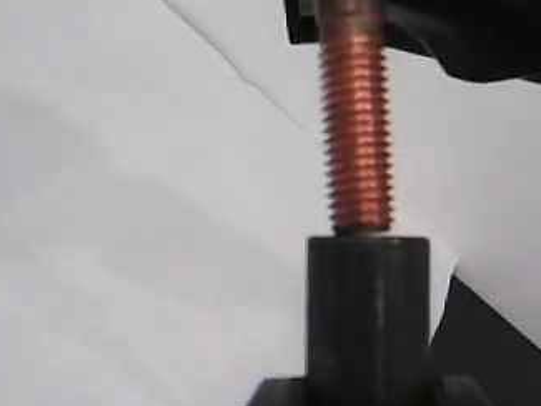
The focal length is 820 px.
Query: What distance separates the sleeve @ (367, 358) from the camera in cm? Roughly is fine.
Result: approximately 11cm
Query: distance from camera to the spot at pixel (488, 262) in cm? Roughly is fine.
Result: approximately 73cm
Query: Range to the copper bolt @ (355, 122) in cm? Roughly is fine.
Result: approximately 11cm
